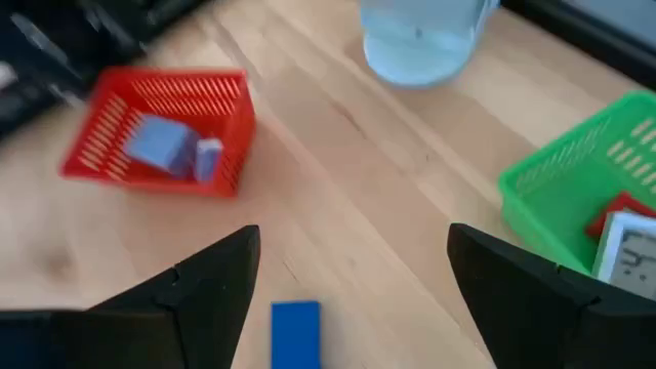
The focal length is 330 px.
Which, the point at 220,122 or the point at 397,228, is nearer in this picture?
the point at 397,228

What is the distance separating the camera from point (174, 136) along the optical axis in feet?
0.99

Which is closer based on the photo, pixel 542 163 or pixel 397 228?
pixel 542 163

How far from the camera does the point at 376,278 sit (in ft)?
0.82

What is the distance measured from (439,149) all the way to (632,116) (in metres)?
0.12

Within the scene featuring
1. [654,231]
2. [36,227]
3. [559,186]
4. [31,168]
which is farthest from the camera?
[31,168]

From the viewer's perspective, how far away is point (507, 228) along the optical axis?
0.24m

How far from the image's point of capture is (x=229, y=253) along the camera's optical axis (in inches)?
3.23

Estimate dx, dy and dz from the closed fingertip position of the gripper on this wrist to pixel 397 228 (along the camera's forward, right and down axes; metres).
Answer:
(0.152, 0.045, 0.017)

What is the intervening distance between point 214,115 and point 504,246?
1.024ft

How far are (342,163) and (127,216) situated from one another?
0.691ft

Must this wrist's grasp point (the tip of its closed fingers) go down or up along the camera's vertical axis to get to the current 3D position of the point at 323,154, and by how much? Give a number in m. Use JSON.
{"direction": "up", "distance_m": 0.044}

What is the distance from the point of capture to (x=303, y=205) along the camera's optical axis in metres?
0.28

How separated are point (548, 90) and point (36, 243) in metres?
0.50

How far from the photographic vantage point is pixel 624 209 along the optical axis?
0.22 metres

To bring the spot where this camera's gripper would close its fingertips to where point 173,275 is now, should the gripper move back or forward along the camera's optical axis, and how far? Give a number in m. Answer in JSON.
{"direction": "back", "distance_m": 0.039}

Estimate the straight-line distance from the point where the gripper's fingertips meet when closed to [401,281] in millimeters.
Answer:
153

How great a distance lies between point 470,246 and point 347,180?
195 millimetres

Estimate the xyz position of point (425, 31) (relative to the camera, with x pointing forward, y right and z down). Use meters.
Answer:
(0.303, 0.091, -0.139)

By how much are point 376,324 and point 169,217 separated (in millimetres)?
204

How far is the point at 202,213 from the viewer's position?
0.983ft

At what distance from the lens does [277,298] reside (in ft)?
0.84

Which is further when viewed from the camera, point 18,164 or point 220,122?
point 18,164

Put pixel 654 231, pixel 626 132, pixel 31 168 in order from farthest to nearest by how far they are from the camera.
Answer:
pixel 31 168
pixel 626 132
pixel 654 231

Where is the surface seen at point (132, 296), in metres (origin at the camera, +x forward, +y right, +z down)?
(0.061, -0.036, 0.021)

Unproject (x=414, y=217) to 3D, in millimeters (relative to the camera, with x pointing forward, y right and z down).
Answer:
(261, 69, 28)

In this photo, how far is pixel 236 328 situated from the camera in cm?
8.7
